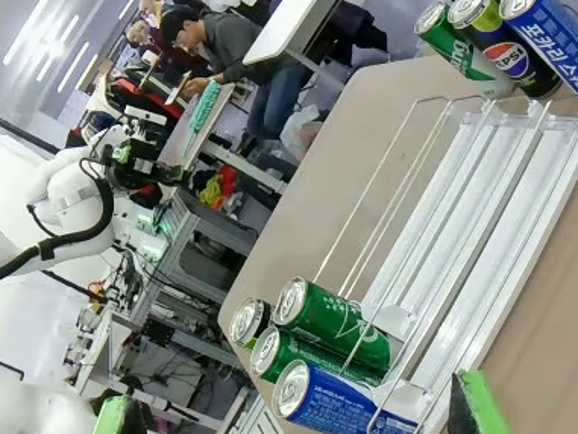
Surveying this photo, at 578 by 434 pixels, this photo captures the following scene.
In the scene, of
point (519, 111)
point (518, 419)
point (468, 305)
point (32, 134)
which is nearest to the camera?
point (518, 419)

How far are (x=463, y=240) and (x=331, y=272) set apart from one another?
260mm

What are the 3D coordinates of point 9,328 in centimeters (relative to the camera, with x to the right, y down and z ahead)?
(-160.0, 61.0, 283.5)

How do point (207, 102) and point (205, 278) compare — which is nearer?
point (207, 102)

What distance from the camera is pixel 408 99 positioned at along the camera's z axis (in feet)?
2.75

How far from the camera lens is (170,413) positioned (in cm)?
285.6

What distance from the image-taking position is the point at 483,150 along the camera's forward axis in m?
0.60

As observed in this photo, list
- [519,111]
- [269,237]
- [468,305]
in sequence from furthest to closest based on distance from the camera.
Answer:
[269,237]
[519,111]
[468,305]

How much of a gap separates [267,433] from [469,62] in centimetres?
74.7

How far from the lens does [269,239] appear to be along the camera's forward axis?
1060 millimetres

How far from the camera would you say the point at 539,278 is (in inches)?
17.69

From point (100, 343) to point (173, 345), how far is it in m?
0.66

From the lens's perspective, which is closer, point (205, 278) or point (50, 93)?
point (205, 278)

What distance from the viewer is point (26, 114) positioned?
4.39 meters

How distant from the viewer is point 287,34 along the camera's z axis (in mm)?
1999

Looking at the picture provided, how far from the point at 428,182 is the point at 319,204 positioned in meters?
0.28

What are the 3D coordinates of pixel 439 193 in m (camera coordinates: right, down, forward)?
(0.176, -0.029, 0.633)

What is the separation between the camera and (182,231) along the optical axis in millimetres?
2621

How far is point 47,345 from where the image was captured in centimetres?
291.7

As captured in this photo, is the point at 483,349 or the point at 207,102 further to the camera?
the point at 207,102

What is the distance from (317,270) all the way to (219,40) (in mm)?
2374

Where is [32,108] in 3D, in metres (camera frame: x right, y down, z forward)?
(-2.234, -0.962, 4.412)

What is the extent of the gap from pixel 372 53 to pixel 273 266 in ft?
8.75
